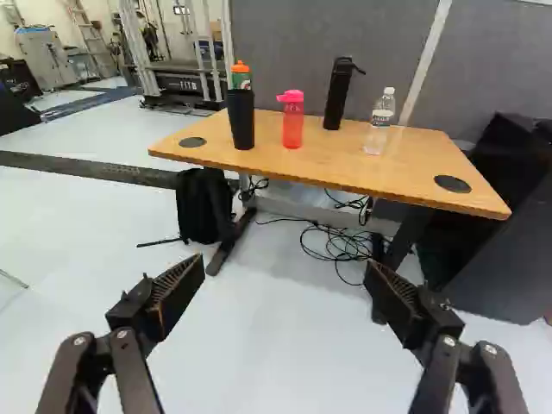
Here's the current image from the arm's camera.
Give the range difference of the spot at pixel (84, 43) relative to the black tumbler at (241, 118).
1: 227.7 cm
2: 409.3 cm
Answer: 2
So how far away from us is the tabletop at (379, 178) in this picture?
1: 89.4 cm
2: 39.3 cm
3: 134.9 cm
4: 59.2 cm
Answer: 4
The spot at pixel (97, 43) vs the spot at pixel (431, 89): how much deeper into the scene is the first?
1: 2427.8 cm
2: 748.0 cm
3: 1347.6 cm
4: 415.2 cm
Answer: 4
What's the depth to the spot at pixel (172, 244)?
1: 61.8 cm
2: 128.6 cm
Answer: 2
Depth estimate for the spot at pixel (323, 15), please.
1: 33.8 cm
2: 52.2 cm
3: 80.4 cm
Answer: 3
What is the direct line distance between the black tumbler at (241, 118) and the tabletop at (379, 178)?
1: 44.5 cm
2: 89.4 cm
3: 63.1 cm
Answer: 1
Based on this photo, what's the distance between the spot at pixel (172, 244) and the spot at pixel (431, 89)?
1: 51.0 cm
2: 107.3 cm
3: 155.7 cm
4: 74.0 cm
Answer: 3
What's the range from the camera to the spot at pixel (417, 51)?
1: 47.9 cm
2: 79.0 cm
Answer: 2
